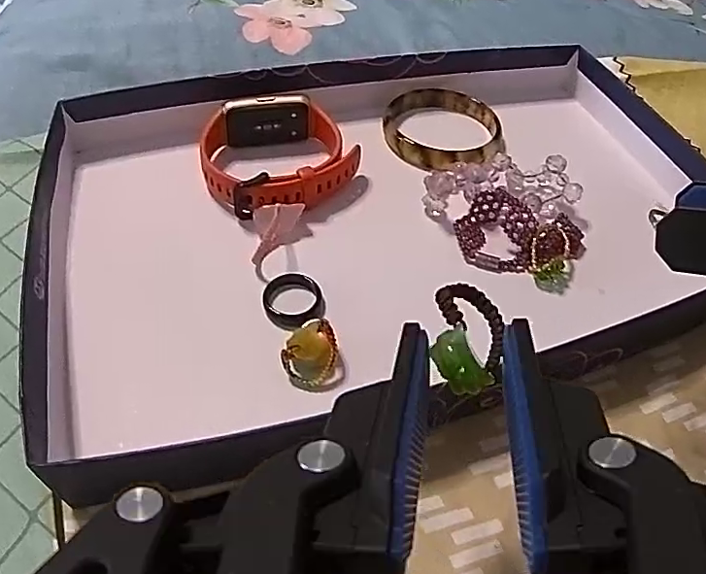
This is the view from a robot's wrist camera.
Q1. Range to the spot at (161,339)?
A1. 8.4 in.

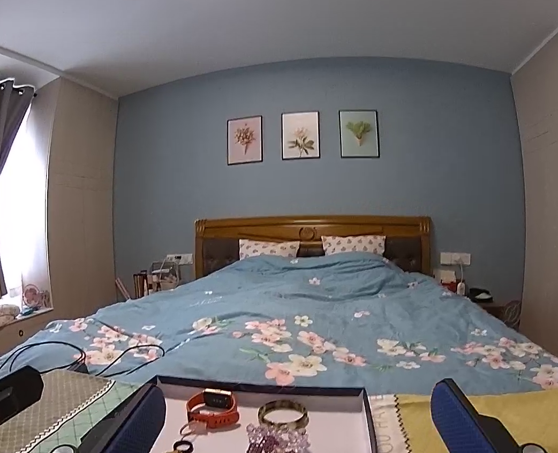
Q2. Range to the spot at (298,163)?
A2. 99.8 in.

